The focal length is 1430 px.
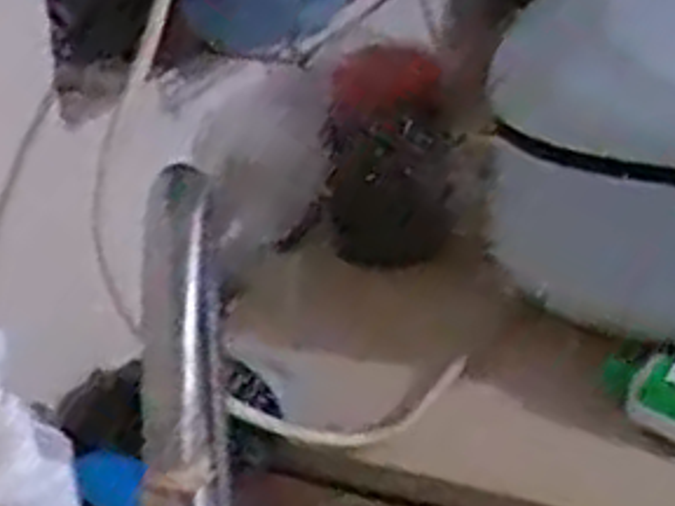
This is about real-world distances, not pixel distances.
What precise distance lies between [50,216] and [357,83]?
22.2 cm

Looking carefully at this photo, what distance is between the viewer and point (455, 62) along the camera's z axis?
87.7 centimetres

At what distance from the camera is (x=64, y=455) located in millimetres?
593

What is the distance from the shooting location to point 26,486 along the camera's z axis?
582 millimetres

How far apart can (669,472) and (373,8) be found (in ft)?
1.03

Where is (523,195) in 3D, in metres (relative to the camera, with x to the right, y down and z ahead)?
(0.094, -0.029, 0.722)

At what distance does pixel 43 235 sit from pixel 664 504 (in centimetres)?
33.7

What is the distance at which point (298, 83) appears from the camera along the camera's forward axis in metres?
0.85

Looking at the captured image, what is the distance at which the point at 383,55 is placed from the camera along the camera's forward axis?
855 millimetres

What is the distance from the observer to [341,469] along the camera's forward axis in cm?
70.1

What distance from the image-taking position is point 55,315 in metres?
0.73

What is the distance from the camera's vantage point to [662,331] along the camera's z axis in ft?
2.45

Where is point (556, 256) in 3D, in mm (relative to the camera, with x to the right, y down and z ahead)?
(112, 2, 732)

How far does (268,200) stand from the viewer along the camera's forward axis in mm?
900

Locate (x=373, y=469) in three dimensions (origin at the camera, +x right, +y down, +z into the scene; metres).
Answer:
(0.018, 0.105, 0.705)

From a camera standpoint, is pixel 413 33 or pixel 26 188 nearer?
pixel 26 188

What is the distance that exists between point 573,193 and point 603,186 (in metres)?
0.02

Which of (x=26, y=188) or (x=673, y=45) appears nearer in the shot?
(x=26, y=188)

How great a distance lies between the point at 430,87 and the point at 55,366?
0.970 feet

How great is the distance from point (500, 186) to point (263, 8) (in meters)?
0.17
